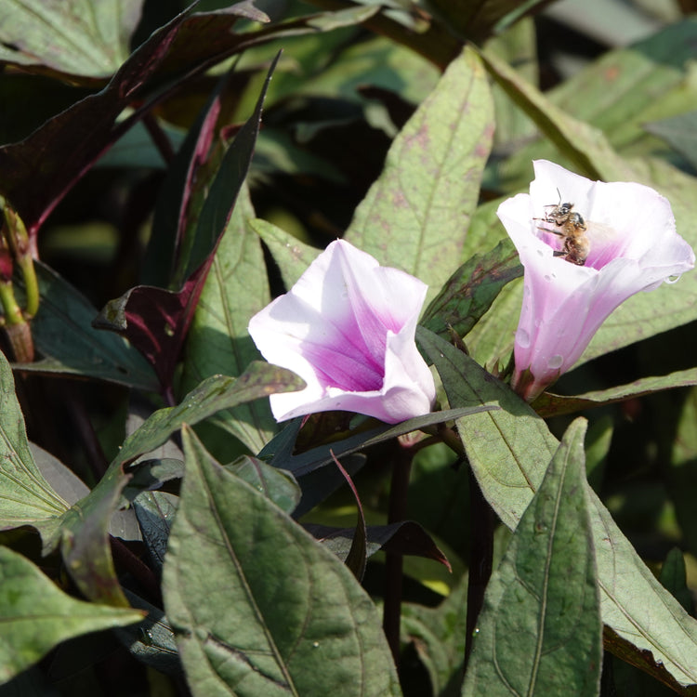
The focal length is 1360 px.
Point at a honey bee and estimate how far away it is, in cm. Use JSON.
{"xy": [568, 231], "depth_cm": 27.5}
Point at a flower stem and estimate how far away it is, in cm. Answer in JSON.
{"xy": [393, 557], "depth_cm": 30.0}
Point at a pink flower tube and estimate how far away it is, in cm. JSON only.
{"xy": [348, 338], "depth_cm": 27.2}
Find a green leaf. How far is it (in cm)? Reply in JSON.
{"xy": [230, 323], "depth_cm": 30.9}
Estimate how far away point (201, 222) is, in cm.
31.1
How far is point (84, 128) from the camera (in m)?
0.30
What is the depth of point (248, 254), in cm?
31.3
